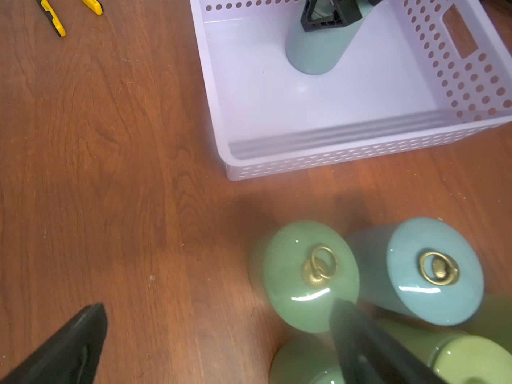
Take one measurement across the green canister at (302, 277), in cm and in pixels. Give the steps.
Actual size ~ 7.7 cm
Opposite edges: (273, 307), (342, 238)
Size in pixels = sqrt((342 - 273)**2 + (307 - 238)**2) = 98 px
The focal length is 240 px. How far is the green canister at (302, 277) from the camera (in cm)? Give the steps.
Depth = focal length * actual size / size in pixels = 240 * 7.7 / 98 = 18.9 cm
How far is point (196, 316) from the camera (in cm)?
25.8
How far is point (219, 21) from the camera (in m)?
0.365
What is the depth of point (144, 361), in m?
0.245
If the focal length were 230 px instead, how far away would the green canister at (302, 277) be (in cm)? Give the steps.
Depth = focal length * actual size / size in pixels = 230 * 7.7 / 98 = 18.1 cm
